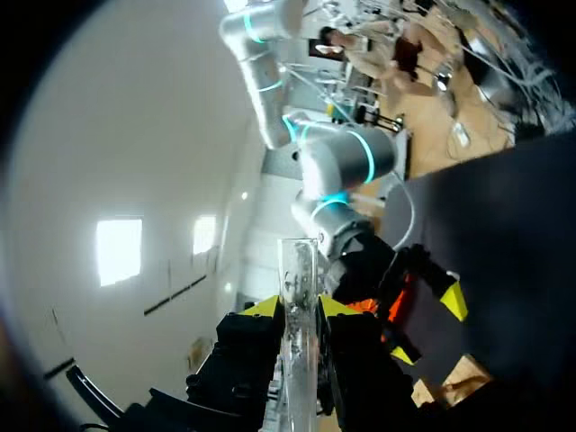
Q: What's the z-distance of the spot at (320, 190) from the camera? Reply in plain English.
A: Estimated at 1.0 feet.
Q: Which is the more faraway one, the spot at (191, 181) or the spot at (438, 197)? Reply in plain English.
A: The spot at (191, 181) is the farther one.
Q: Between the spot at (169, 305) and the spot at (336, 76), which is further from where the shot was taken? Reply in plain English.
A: That's the spot at (336, 76).
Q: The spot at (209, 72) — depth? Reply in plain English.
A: I'd say 5.8 feet.
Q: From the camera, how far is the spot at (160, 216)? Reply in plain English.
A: It's about 6.0 feet away.
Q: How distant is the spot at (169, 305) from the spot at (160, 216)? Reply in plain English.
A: Just about 4.4 feet.
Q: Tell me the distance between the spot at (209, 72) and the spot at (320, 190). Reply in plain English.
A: My estimate is 9.2 feet.
